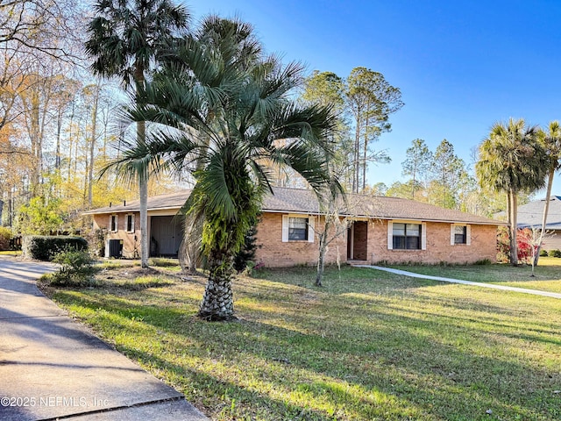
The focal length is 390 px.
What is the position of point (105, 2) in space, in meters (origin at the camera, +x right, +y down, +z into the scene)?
(-5.51, -6.56, 12.36)

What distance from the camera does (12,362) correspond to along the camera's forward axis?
4.39 m

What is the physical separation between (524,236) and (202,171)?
22.7m

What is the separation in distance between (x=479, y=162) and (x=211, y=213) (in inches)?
805

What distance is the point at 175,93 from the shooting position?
6281 mm

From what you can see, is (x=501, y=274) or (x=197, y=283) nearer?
(x=197, y=283)

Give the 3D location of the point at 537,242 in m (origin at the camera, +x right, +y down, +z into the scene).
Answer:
(11.41, 1.42, 17.39)

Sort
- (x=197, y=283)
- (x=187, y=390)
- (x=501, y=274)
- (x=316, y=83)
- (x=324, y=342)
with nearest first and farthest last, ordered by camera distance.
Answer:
(x=187, y=390), (x=324, y=342), (x=197, y=283), (x=501, y=274), (x=316, y=83)

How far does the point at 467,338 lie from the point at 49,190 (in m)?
20.9

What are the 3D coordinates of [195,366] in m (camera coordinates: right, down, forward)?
(-0.98, 1.80, 4.54)

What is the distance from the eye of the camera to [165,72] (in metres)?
6.73

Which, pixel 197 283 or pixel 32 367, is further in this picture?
pixel 197 283

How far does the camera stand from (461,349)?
5.84 meters

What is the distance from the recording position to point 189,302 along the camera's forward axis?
870 centimetres

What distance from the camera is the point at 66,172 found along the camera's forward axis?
29.9m

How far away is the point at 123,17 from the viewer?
40.6 ft

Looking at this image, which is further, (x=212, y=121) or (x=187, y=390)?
(x=212, y=121)

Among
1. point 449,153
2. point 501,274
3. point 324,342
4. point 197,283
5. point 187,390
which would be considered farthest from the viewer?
point 449,153

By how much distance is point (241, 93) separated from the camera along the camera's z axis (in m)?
6.42

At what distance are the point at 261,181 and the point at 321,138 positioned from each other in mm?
1264

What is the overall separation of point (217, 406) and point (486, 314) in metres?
7.22

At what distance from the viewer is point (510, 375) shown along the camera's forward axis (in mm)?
4816

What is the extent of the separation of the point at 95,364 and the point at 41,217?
1650 centimetres
